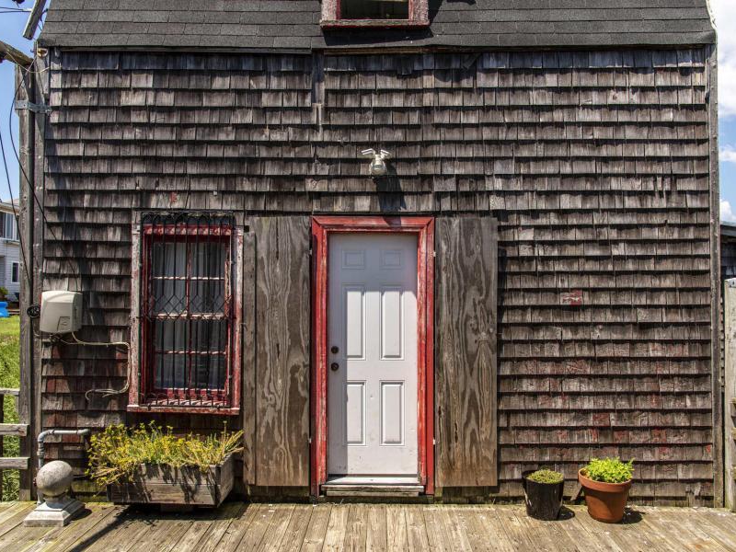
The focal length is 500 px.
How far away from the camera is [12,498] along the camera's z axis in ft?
13.6

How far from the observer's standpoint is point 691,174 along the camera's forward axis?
4.00 metres

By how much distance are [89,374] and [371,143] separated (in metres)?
2.94

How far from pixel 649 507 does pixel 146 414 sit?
4.04m

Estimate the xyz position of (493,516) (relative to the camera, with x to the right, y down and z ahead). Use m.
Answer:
(0.93, 1.79, 3.73)

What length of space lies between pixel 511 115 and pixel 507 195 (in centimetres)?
65

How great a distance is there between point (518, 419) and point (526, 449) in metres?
0.24

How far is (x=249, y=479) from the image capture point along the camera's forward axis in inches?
156

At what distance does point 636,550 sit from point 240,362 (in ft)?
10.0

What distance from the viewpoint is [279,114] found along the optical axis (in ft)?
13.4

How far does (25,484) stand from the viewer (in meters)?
4.08

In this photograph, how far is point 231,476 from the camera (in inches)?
153

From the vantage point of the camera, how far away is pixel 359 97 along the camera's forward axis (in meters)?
4.08

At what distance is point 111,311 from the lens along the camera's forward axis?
409 centimetres

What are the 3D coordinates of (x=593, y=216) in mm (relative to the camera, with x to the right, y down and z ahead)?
(1803, -474, 4000)

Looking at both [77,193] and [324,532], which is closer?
[324,532]

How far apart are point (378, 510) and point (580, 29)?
4124 mm

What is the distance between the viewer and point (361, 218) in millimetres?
4016

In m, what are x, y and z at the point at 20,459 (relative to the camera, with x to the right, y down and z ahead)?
(-2.74, 1.45, 4.01)
